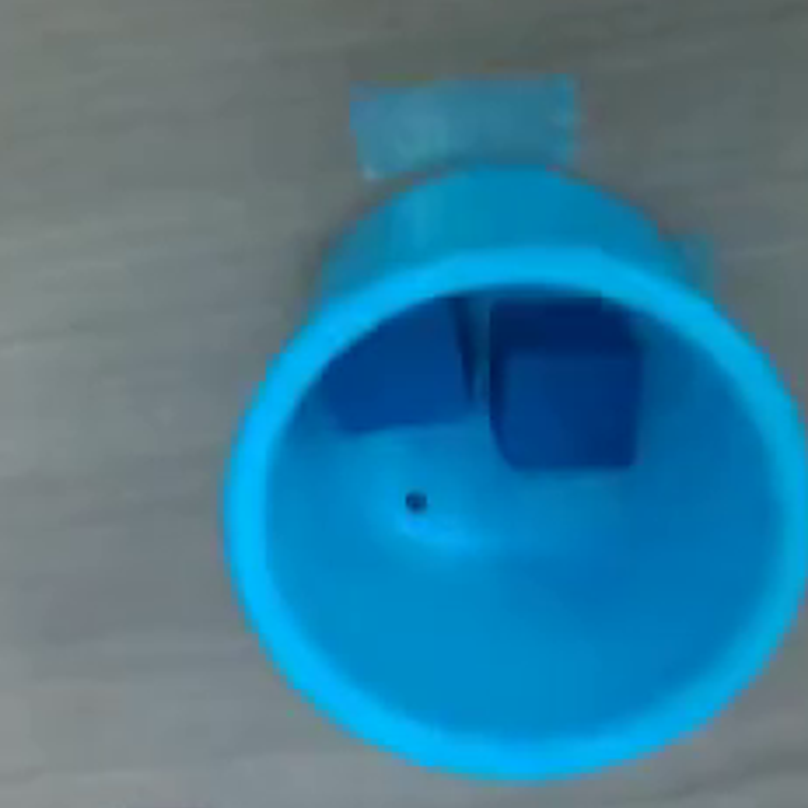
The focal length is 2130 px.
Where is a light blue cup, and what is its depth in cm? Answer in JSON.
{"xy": [505, 620], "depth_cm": 41.6}
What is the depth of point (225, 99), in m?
0.415
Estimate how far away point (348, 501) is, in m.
0.429
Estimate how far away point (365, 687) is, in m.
0.376
